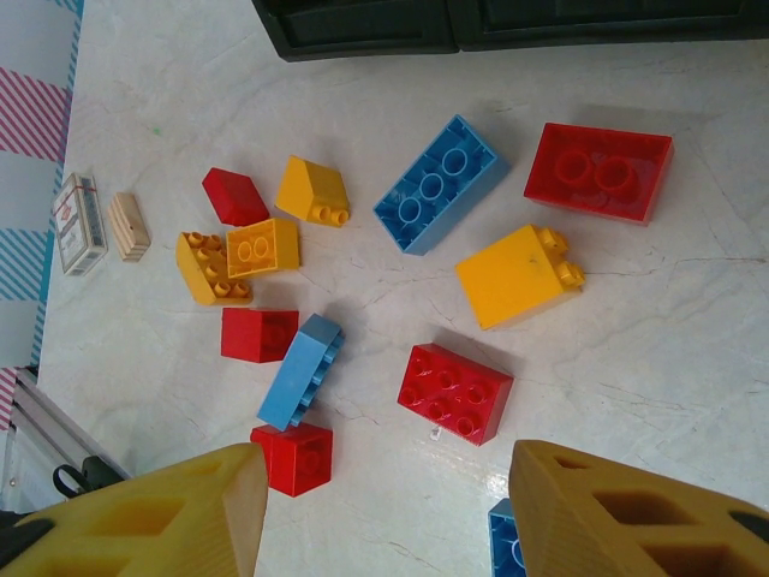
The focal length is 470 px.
[request] I'm wondering how far the loose bricks at (439, 183) is from the blue brick at (302, 372). (in inches) Just the number.
[reply] 5.0
[request] closer to camera: the loose bricks at (439, 183) or the table at (673, 362)?
[reply] table
[request] Next: the blue brick at (302, 372) or the red brick at (455, 392), which is closer to the camera?
[reply] red brick
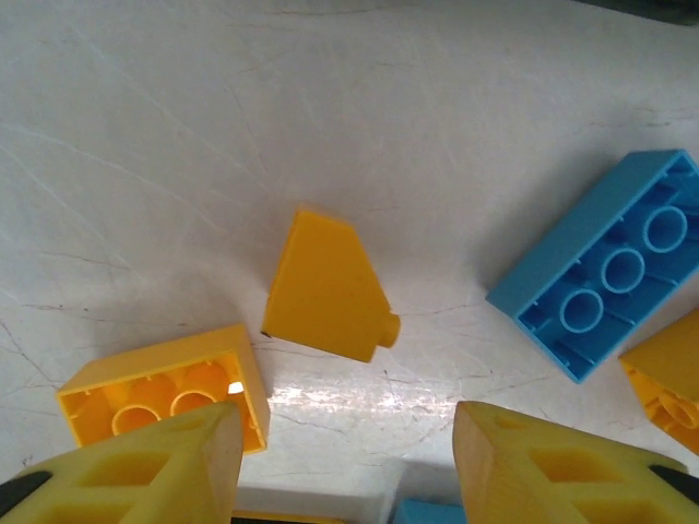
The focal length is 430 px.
[request] I'm wondering how far the upturned yellow brick at (165, 386) is from the yellow sloped lego at (329, 286). (in inches) Just the number.
[reply] 2.1
[request] Next: the blue brick at (606, 278) or the yellow sloped lego at (329, 286), which is closer to the camera?
[reply] yellow sloped lego
